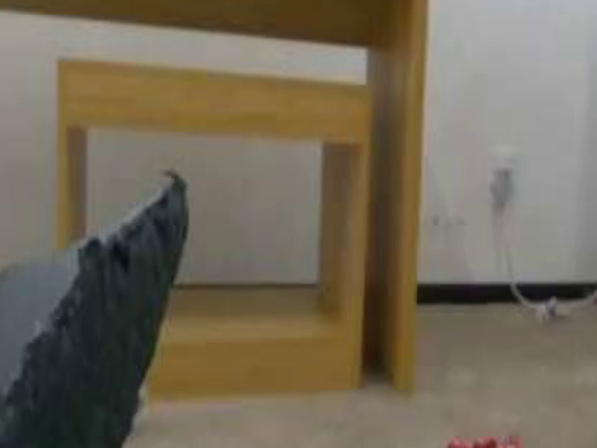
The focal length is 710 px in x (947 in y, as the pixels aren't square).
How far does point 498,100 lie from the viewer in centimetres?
214.0

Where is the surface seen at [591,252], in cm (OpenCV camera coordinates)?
(98.5, 7.3, 222.5)

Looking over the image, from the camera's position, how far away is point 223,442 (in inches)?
49.58

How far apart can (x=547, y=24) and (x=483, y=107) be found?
0.302m

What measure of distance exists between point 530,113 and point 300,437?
4.192ft

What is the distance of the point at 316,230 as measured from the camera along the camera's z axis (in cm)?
206.7

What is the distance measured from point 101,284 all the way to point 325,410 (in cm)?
131.0

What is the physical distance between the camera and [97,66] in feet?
4.478

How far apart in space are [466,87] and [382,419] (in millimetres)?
1040

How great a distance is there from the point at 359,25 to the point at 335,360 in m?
0.645

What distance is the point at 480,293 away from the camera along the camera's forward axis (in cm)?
216.9

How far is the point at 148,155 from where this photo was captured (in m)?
1.987

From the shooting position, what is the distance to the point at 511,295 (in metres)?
2.183

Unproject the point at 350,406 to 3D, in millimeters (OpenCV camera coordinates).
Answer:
(110, 274, 1409)

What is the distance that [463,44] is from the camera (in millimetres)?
2111

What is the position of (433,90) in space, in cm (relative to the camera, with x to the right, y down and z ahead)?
(42.0, -30.7, 210.8)

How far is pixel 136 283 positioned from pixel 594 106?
2.333m

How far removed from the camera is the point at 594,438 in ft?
4.188
